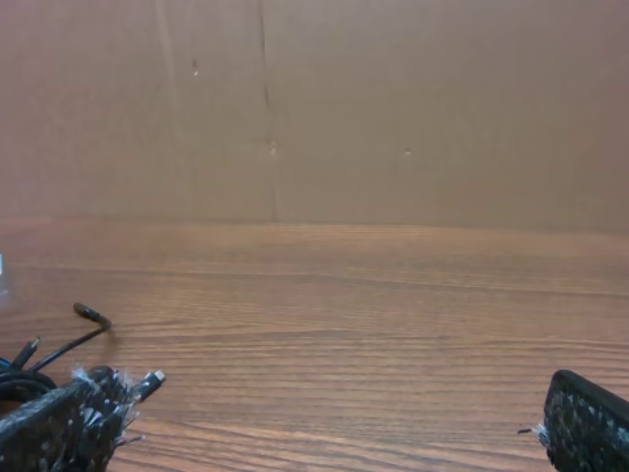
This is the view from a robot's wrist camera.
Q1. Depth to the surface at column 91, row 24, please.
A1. 587mm

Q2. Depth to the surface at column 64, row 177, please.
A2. 695mm

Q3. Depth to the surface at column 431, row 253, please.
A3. 540mm

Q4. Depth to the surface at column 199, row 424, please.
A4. 319mm

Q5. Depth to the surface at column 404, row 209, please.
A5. 616mm

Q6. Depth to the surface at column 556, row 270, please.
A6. 483mm

